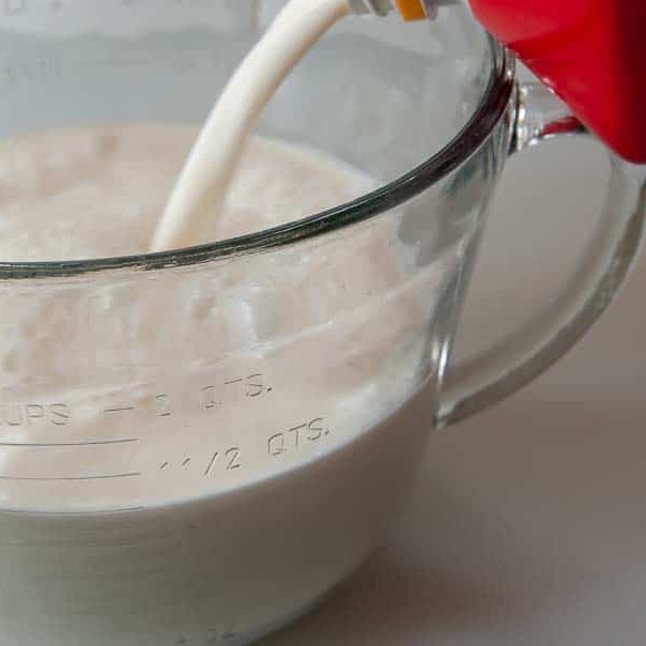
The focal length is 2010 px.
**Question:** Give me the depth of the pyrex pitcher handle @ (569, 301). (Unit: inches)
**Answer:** The pyrex pitcher handle @ (569, 301) sits about 19.8 inches away.

